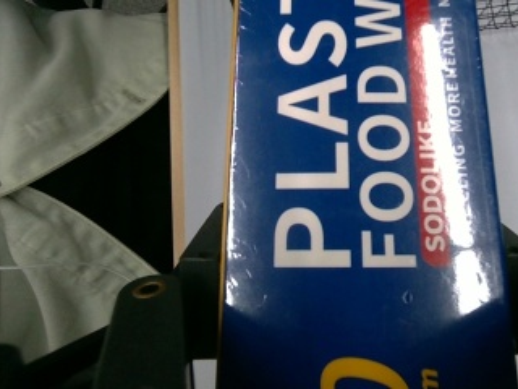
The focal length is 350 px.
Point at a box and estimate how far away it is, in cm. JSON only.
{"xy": [365, 287], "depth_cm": 6.6}
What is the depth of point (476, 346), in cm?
6.3
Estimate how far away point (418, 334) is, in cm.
6.4
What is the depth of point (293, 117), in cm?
7.5
